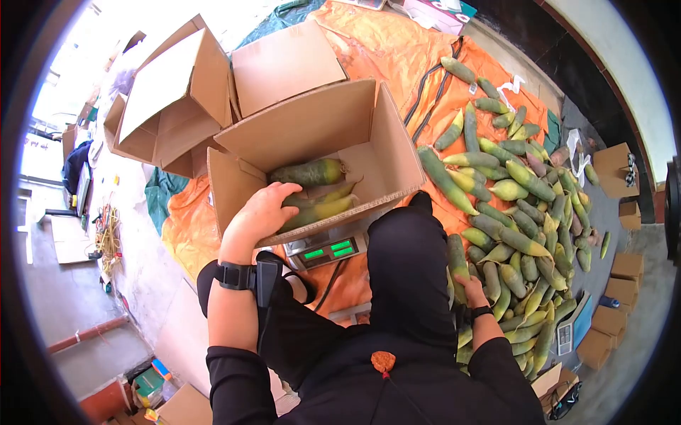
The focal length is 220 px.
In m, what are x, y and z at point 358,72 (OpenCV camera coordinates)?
(0.030, -0.571, 0.763)

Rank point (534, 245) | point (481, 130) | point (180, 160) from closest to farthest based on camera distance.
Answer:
point (534, 245), point (180, 160), point (481, 130)

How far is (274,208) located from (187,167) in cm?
70.2

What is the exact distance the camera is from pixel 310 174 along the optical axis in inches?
21.13

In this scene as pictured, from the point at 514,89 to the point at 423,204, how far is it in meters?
0.83

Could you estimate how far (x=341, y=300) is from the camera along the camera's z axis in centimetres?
72.8

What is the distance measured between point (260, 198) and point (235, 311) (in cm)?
16.8

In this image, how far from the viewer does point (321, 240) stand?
603mm

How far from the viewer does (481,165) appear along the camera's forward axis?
0.69 m

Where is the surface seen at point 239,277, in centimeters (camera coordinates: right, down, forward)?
(-14.9, 8.7, 25.6)

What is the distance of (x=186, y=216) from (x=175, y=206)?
67 mm

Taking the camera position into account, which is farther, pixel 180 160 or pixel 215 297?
pixel 180 160

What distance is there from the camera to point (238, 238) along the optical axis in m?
0.27

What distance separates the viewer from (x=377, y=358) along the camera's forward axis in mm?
259

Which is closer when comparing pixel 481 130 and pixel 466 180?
pixel 466 180

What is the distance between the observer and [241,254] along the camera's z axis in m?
0.27

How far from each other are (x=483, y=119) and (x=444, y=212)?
17.78 inches

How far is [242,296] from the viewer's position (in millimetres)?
260

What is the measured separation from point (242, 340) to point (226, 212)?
228 millimetres

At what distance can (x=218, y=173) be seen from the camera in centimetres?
34.3

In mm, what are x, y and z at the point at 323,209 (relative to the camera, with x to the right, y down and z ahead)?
(-64, -6, 501)

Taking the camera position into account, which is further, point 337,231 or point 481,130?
point 481,130

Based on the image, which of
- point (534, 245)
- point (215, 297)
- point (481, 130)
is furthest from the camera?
point (481, 130)
